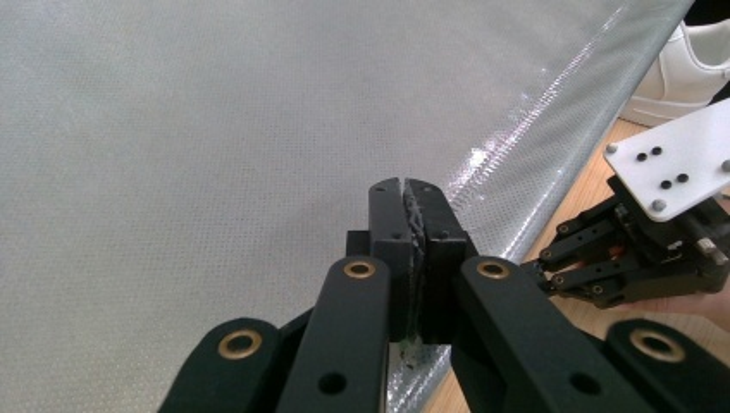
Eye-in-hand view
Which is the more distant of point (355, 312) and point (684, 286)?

point (684, 286)

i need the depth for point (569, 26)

18.0 centimeters

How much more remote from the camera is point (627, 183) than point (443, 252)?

12.1 centimeters

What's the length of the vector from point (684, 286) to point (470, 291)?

21.6 centimeters

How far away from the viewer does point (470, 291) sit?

6.8 centimeters

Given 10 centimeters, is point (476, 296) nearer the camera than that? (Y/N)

Y

